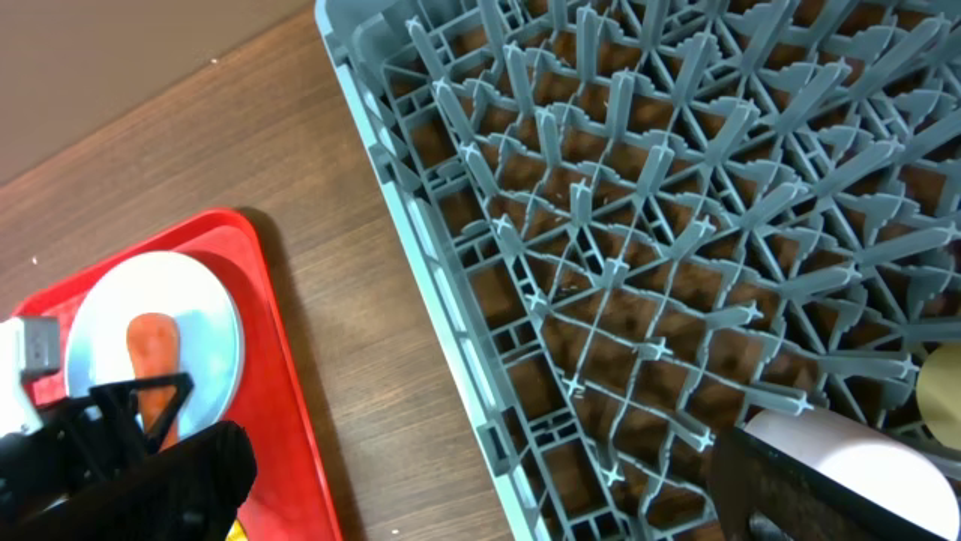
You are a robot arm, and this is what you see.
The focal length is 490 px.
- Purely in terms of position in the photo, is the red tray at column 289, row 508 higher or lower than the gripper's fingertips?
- lower
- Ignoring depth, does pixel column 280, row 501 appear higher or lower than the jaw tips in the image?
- lower
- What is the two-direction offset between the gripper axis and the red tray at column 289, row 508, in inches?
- left by 6.1 in, down by 10.7 in
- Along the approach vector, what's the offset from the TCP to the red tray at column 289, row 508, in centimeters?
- 20.7 cm
